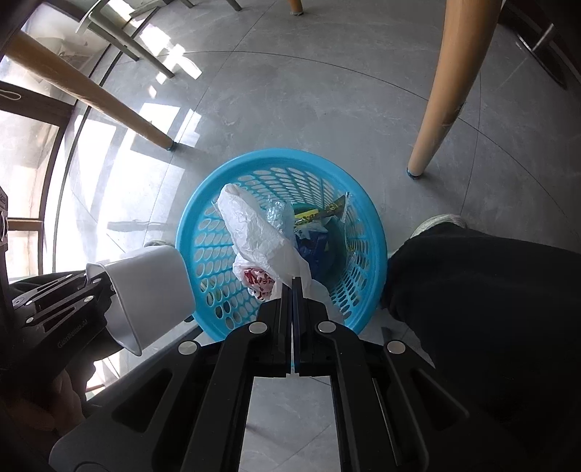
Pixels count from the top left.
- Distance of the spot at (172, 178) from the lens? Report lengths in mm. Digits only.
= 583
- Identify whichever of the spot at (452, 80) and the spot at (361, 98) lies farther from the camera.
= spot at (361, 98)
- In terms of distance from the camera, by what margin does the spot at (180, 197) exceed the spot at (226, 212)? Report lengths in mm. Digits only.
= 424
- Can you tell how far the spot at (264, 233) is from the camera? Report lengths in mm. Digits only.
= 137
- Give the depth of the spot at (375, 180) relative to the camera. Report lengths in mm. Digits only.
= 462
